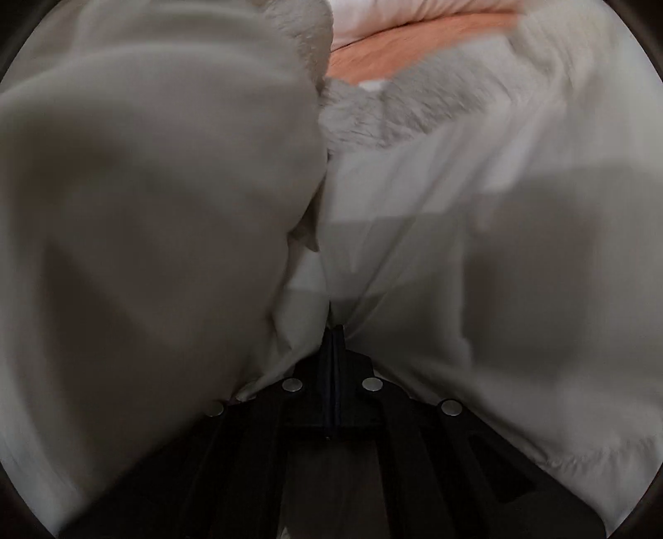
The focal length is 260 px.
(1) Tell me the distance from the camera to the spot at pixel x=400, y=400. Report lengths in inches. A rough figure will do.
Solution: 3 in
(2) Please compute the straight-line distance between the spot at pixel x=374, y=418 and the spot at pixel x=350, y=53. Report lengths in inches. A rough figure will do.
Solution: 29 in
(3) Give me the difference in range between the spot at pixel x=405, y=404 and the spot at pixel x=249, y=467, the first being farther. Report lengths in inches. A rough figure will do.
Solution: 1 in
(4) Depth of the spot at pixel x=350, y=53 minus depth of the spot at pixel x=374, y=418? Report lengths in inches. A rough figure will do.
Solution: 16 in
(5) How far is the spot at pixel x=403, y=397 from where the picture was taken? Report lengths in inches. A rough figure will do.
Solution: 3 in
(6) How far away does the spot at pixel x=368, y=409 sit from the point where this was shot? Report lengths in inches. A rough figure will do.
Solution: 3 in
